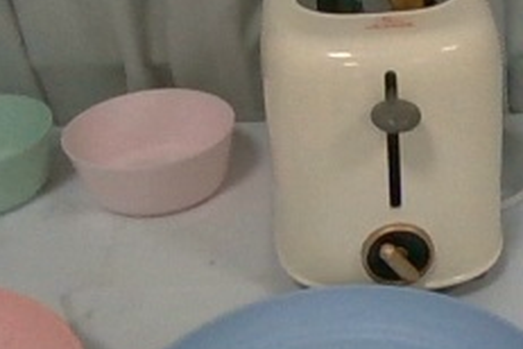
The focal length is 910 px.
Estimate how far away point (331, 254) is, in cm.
50.5
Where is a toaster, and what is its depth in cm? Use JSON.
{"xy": [383, 96], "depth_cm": 45.2}
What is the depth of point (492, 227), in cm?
52.1
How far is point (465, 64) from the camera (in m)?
0.459
